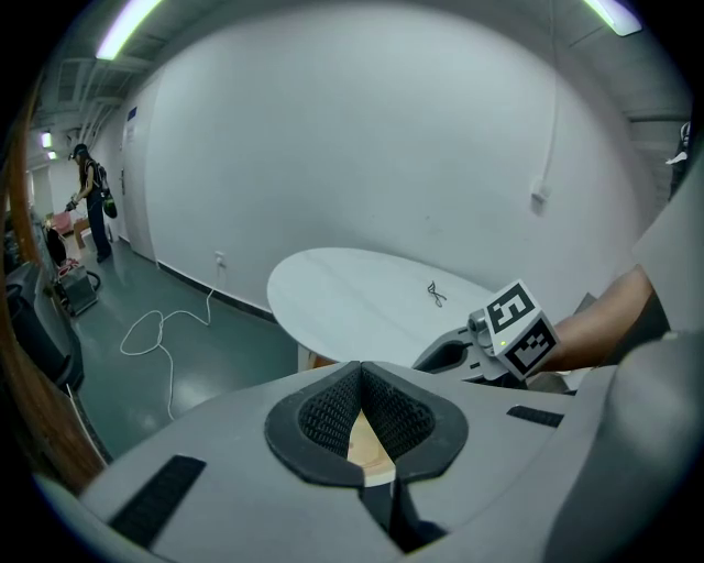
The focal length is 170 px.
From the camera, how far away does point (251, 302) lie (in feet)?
3.77

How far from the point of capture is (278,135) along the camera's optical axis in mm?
635

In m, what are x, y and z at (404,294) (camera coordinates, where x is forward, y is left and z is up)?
(0.500, -0.151, -0.046)

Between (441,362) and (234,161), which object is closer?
(441,362)

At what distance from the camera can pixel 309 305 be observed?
13.94 inches

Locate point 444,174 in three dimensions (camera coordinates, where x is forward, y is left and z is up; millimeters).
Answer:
(615, -398, 468)

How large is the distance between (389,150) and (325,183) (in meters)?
0.33

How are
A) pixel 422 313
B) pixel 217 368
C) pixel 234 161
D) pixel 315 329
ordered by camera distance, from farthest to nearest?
pixel 217 368, pixel 234 161, pixel 422 313, pixel 315 329

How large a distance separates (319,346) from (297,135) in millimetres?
911

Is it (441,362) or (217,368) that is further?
(217,368)

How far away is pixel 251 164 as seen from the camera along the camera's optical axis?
71.4 cm

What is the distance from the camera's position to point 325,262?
1.813ft

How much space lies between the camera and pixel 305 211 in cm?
79.1

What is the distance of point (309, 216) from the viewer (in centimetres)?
79.8

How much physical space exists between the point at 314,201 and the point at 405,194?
435 millimetres

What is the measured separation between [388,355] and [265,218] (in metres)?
0.93

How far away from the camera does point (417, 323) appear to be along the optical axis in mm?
390
